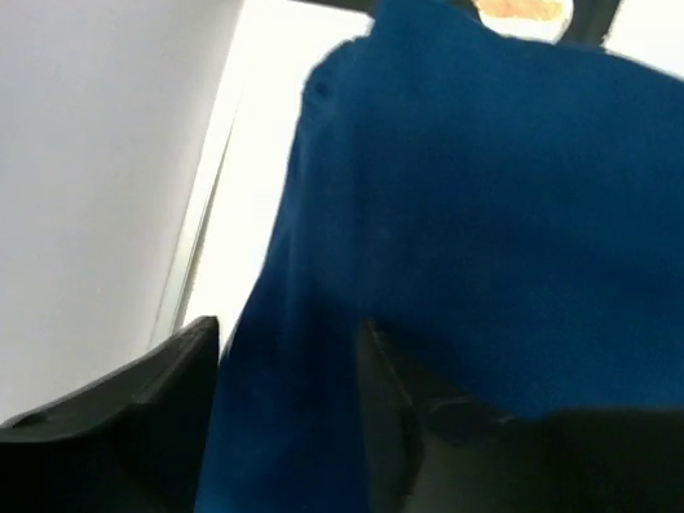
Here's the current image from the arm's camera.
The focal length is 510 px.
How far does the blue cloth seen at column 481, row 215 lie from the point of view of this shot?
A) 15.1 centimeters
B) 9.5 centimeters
A
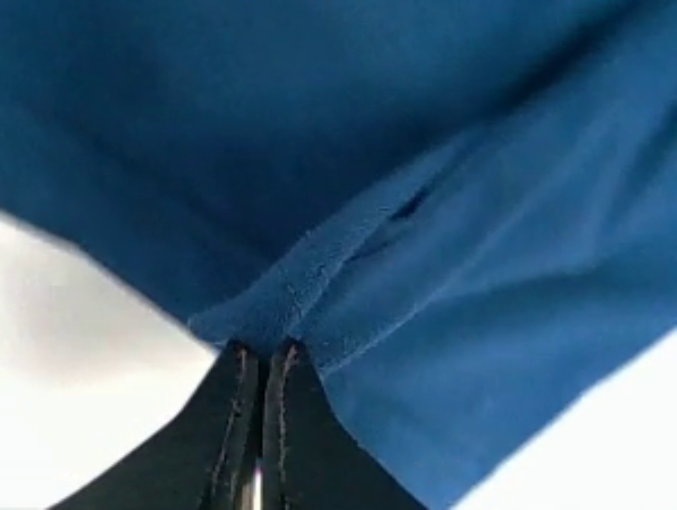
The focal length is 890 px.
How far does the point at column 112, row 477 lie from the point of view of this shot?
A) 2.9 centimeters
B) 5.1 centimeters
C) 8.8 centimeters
C
